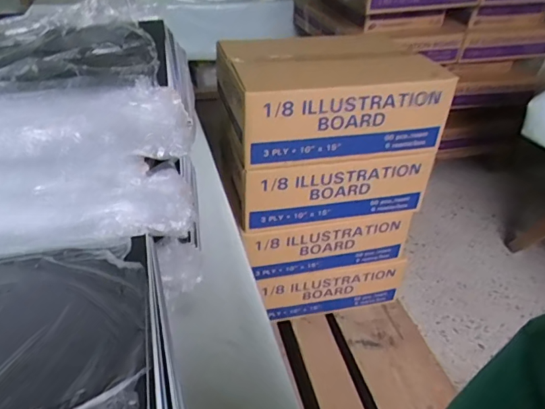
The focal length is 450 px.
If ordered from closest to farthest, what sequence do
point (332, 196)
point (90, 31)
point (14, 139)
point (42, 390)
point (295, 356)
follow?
point (42, 390), point (14, 139), point (90, 31), point (332, 196), point (295, 356)

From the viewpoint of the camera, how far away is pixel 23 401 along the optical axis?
39.2 centimetres

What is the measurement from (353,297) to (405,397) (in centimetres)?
34.2

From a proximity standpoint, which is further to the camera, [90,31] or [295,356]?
[295,356]

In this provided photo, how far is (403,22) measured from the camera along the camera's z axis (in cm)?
208.7

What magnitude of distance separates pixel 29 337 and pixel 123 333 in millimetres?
97

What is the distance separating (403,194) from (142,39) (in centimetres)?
89.2

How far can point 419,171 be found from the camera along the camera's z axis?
4.139 feet

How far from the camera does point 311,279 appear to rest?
1415mm

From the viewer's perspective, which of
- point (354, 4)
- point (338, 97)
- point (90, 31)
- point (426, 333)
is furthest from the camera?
point (354, 4)

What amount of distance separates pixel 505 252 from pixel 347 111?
4.432 ft

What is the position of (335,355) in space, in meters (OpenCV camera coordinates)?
(0.187, 0.452, 1.378)

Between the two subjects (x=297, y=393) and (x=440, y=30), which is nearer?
(x=297, y=393)

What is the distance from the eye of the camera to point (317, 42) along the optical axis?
1207mm

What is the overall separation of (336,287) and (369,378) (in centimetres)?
28.4

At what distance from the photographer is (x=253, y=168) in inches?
43.62

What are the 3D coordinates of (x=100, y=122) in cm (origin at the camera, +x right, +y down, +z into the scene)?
(-19.0, -9.1, 49.2)

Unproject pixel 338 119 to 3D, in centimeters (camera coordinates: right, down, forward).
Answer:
(15.4, -19.9, 108.4)

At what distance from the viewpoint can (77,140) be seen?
498mm

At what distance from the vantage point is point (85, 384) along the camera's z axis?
405mm

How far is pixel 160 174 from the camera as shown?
22.80 inches

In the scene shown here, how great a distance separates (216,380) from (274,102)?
2.057 ft

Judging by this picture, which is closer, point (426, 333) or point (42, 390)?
point (42, 390)
